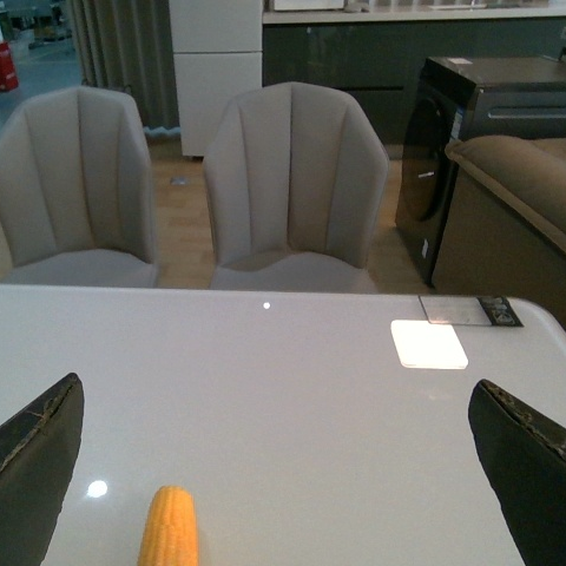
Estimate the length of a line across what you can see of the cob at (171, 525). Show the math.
True size ≈ 4.3 cm
Endpoints: (145, 525), (197, 525)
Size in the image = 197 − 145 = 52 px
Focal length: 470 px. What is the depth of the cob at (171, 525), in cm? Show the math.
Distance = focal length × true size / size in the image = 470 × 4.3 / 52 = 38.9 cm
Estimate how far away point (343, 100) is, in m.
1.134
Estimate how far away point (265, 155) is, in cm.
120.6
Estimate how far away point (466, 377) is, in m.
0.607
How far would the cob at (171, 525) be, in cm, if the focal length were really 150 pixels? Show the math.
Distance = focal length × true size / size in the image = 150 × 4.3 / 52 = 12.4 cm
